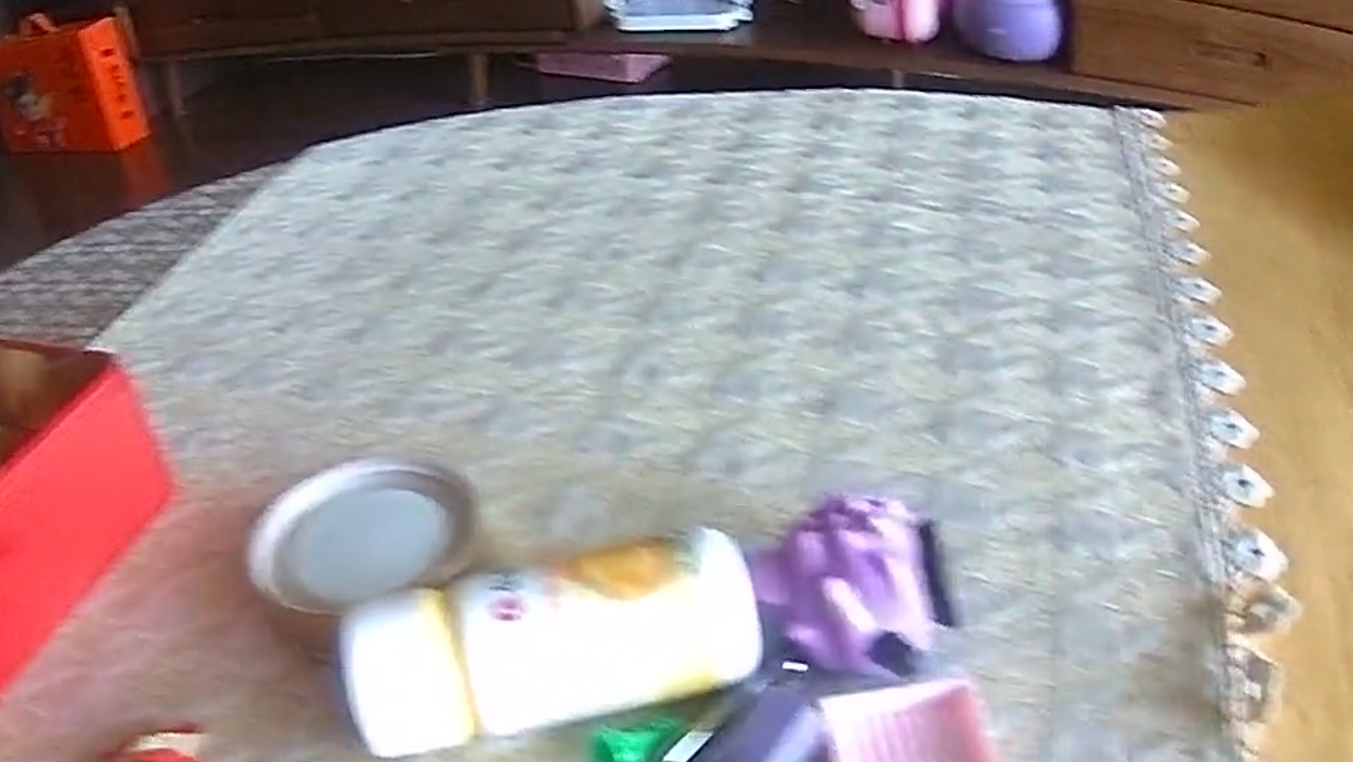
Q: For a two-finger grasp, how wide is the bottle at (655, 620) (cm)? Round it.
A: Looks like 4 centimeters.
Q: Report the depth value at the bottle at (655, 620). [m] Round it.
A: About 0.29 meters from the camera.
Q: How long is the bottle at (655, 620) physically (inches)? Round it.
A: Best guess, 4 inches.
